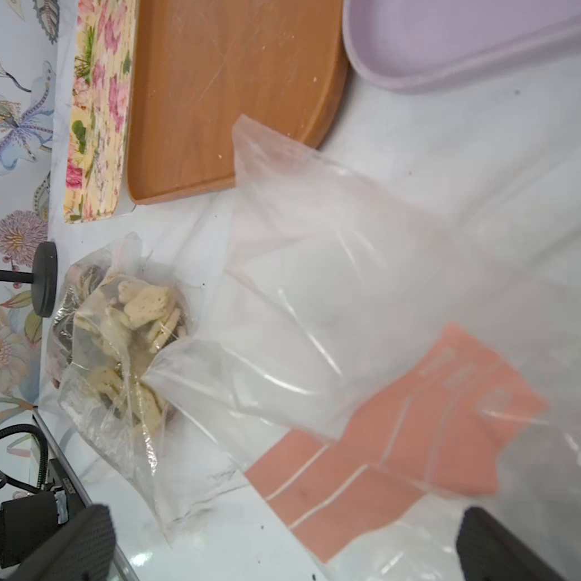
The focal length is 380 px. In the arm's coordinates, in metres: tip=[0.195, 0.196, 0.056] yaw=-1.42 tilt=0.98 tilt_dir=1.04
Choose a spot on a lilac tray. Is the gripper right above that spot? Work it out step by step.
Lilac tray: pixel (419, 43)
Where the gripper would land: (388, 494)
Error right in the image ~ 0.016 m
Error up in the image ~ 0.135 m
Image right, in the arm's axes = (cos(yaw), sin(yaw)) = (cos(-1.42), sin(-1.42)) = (0.150, -0.989)
Image up, in the arm's axes = (-sin(yaw), cos(yaw)) = (0.989, 0.150)
Move = error right * image right + error up * image up = 0.016 * (0.150, -0.989) + 0.135 * (0.989, 0.150) = (0.136, 0.004) m
Target = tip + move = (0.195, 0.196) + (0.136, 0.004) = (0.331, 0.200) m
Distance to move = sqrt(0.136**2 + 0.004**2) = 0.136 m
Lined up (within 0.02 m)? 0.136 >= 0.02, so no
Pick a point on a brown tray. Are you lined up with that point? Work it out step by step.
Brown tray: pixel (229, 57)
Where the gripper would land: (388, 494)
Error right in the image ~ -0.095 m
Error up in the image ~ 0.194 m
Image right, in the arm's axes = (cos(yaw), sin(yaw)) = (cos(-1.42), sin(-1.42)) = (0.150, -0.989)
Image up, in the arm's axes = (-sin(yaw), cos(yaw)) = (0.989, 0.150)
Move = error right * image right + error up * image up = -0.095 * (0.150, -0.989) + 0.194 * (0.989, 0.150) = (0.178, 0.123) m
Target = tip + move = (0.195, 0.196) + (0.178, 0.123) = (0.373, 0.319) m
Distance to move = sqrt(0.178**2 + 0.123**2) = 0.216 m
Lined up (within 0.02 m)? 0.216 >= 0.02, so no
